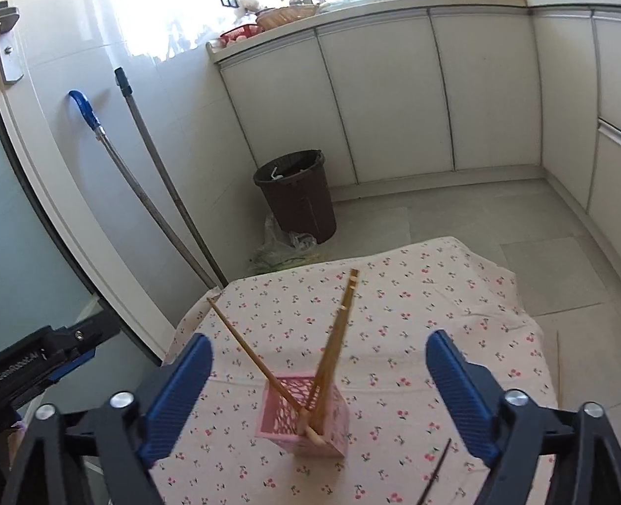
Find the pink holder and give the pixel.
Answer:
(307, 417)

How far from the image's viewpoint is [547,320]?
1.879ft

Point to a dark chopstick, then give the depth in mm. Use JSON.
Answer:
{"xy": [424, 497], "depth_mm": 229}

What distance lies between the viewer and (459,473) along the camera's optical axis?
237 millimetres

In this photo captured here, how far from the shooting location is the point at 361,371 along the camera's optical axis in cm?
38.6

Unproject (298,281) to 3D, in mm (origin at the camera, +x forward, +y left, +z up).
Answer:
(571, 22, -55)

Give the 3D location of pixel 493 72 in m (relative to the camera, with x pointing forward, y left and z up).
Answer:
(0.794, -0.644, 0.644)

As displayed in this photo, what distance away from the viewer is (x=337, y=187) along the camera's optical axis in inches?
49.04

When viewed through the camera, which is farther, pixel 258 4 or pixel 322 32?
pixel 258 4

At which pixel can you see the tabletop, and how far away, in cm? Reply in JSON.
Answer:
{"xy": [424, 305], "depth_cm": 43.6}

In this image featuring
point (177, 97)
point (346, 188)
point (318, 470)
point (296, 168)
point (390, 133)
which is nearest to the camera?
point (318, 470)

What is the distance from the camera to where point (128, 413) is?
0.212 feet

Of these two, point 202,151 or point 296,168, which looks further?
point 296,168

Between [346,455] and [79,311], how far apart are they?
1.471 ft

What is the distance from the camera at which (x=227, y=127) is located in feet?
3.46

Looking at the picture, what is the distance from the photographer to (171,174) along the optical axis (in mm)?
771

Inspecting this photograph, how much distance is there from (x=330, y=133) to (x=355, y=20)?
0.45 m

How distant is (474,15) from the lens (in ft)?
2.23

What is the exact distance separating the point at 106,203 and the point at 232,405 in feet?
1.60

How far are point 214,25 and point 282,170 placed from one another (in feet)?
2.34
